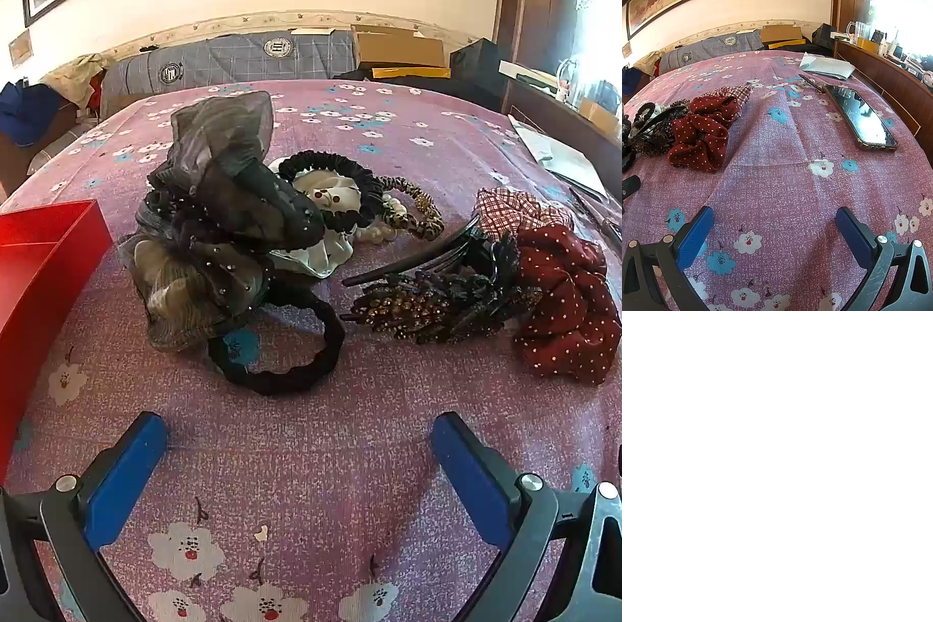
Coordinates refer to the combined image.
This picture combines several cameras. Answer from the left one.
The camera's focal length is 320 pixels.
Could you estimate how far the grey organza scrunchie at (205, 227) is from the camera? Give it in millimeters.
The depth is 105 millimeters.
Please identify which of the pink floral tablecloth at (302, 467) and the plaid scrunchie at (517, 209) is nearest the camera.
The pink floral tablecloth.
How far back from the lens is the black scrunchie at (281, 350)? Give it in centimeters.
13.1 centimeters or so.
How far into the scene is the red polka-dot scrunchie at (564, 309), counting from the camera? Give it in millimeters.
114 millimeters from the camera.
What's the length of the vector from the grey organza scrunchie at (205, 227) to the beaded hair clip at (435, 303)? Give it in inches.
It's about 3.7 inches.
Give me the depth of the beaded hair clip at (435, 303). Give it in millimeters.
Depth: 120 millimeters.
